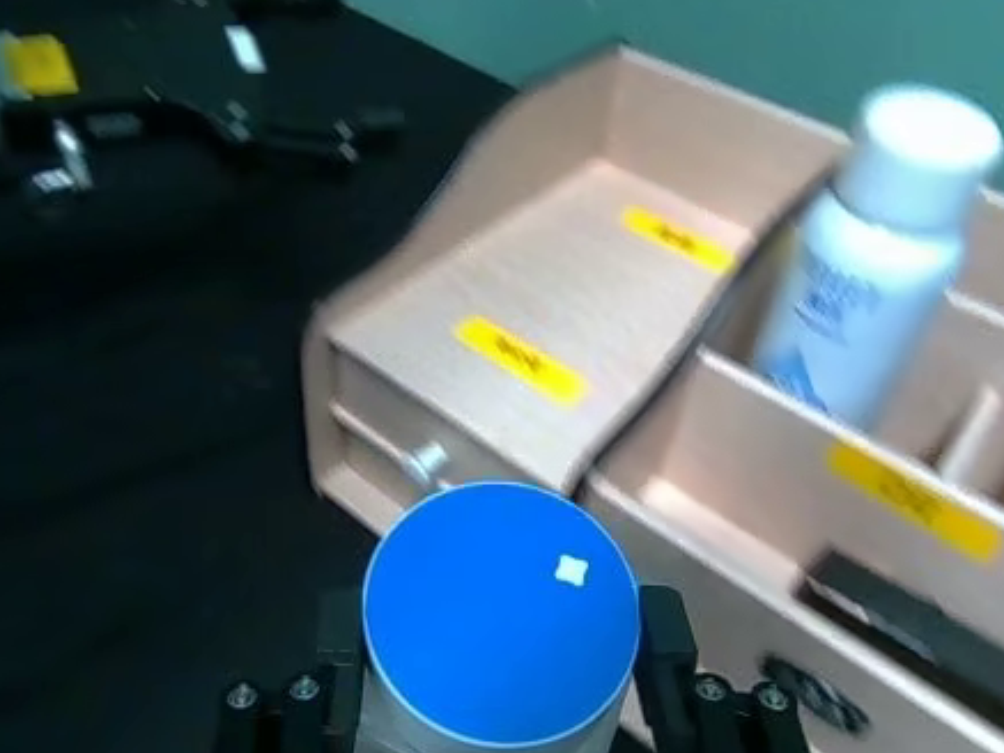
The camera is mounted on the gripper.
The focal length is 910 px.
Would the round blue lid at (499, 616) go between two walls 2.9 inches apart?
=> Yes
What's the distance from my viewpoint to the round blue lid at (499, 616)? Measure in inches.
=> 6
